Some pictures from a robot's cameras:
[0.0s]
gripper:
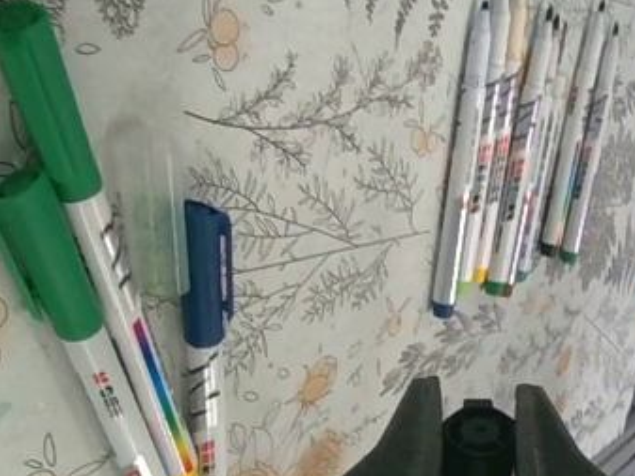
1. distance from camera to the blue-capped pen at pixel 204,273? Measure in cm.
23.2 cm
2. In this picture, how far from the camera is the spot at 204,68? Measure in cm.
22.7 cm
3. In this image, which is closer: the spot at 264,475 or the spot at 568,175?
the spot at 264,475
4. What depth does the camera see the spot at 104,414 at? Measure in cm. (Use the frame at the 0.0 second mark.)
22.0 cm
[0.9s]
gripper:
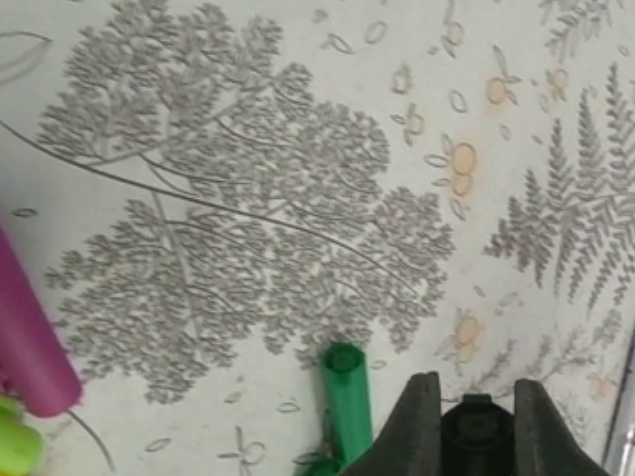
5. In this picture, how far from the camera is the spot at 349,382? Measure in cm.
22.1 cm
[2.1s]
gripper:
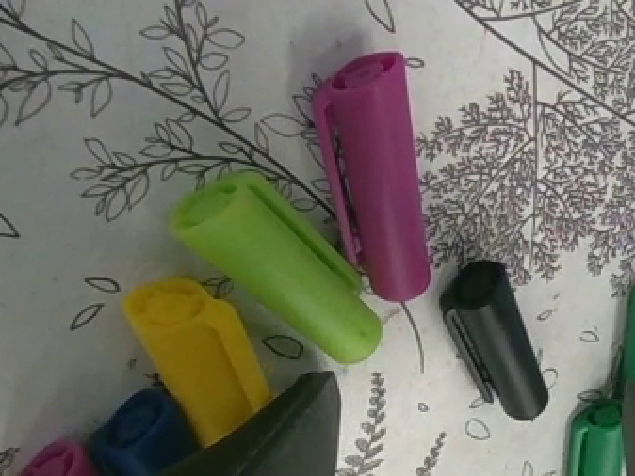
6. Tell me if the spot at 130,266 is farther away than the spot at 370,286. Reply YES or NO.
NO
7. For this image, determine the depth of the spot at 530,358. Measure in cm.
16.3 cm
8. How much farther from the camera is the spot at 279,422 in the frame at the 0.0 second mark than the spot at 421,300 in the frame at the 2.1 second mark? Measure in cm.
13.5 cm
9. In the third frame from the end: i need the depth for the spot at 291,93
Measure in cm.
25.4 cm
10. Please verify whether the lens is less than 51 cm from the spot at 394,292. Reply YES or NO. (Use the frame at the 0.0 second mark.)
YES
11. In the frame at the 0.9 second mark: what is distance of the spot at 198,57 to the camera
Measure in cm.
18.4 cm
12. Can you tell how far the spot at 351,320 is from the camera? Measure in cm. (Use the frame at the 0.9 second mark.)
23.1 cm
